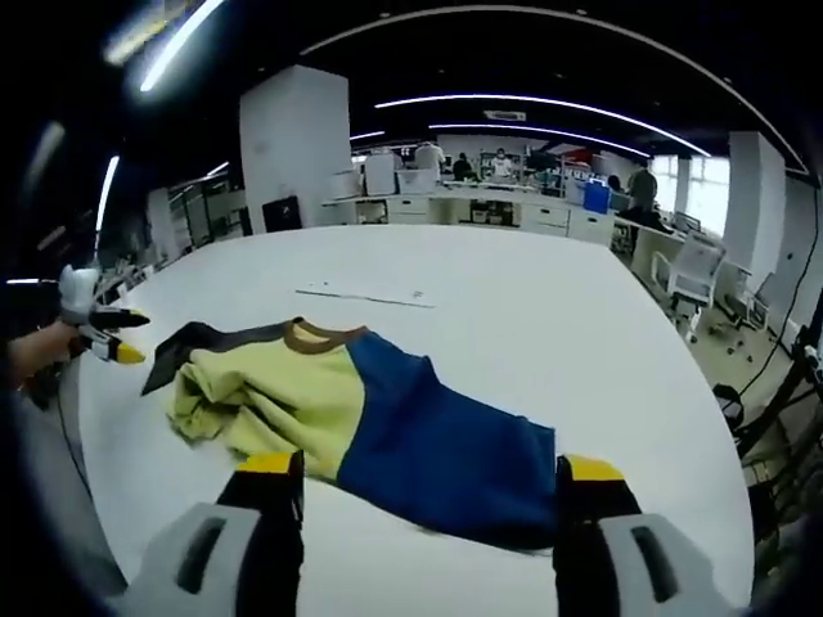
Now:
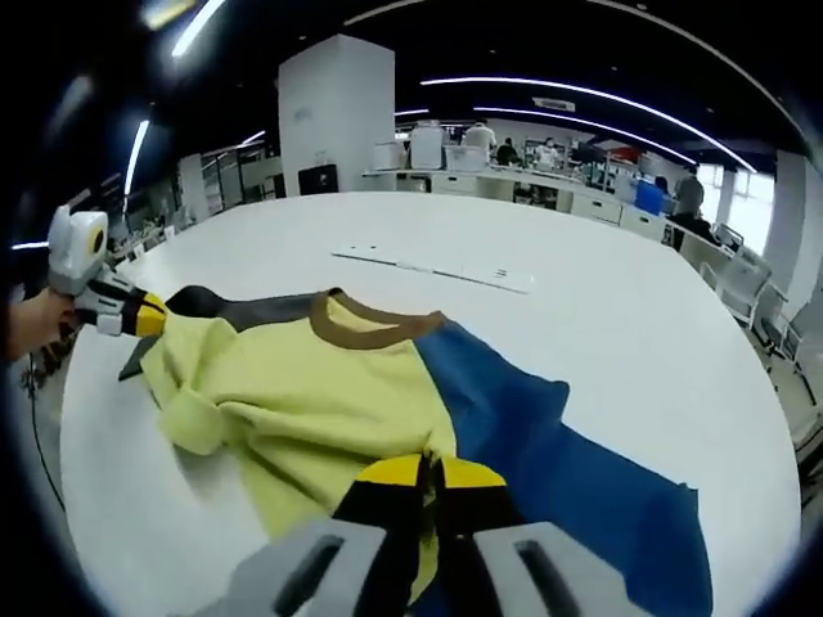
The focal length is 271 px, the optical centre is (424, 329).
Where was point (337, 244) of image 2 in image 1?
[298, 282]
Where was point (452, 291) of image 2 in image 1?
[378, 311]
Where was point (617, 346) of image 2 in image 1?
[500, 336]
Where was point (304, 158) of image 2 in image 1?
[266, 192]
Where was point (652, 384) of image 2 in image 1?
[525, 361]
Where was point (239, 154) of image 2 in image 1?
[204, 187]
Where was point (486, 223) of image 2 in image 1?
[420, 249]
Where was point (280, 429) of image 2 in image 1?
[269, 396]
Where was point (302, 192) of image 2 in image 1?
[267, 226]
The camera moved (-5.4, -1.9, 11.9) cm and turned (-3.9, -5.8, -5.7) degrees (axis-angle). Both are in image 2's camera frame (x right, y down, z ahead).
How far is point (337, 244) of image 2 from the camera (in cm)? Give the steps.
In image 1: (298, 282)
Lens distortion: too large to triangulate
Estimated depth ≈ 44.1 cm
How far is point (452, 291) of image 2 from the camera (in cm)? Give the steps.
In image 1: (378, 311)
Lens distortion: small
Corrected for the turn = (378, 311) rotated by (3.9, 5.8, 5.7) degrees = (408, 290)
Disparity in x = 408 − 452 = -44 px
Pixels from centre = 408 − 424 = -16 px
Depth = (focal length × move right − pixels from centre × move ahead) / disparity = (271 × (-5.4) − (-16) × 11.9) / (-44) = (-1463.4 − (-190.4)) / (-44) = -1273 / (-44) = 28.9 cm
